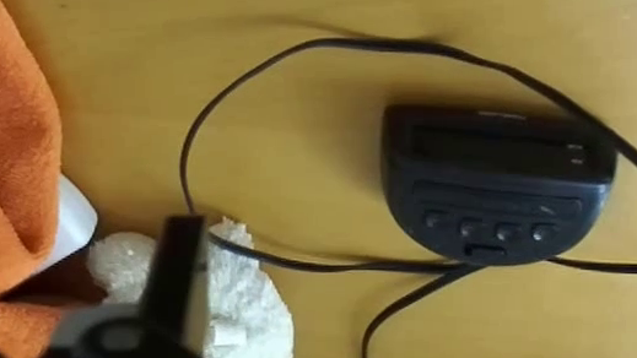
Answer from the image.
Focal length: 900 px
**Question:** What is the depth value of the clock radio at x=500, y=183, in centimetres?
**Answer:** 37.2 cm

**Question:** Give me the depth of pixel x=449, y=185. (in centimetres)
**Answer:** 37.6 cm

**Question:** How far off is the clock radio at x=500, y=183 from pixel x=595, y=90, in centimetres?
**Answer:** 6.2 cm

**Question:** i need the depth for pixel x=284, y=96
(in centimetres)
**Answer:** 40.5 cm

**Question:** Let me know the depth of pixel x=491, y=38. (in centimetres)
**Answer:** 38.1 cm

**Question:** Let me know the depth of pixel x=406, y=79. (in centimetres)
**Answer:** 39.5 cm

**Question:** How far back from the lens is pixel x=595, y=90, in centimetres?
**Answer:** 38.9 cm

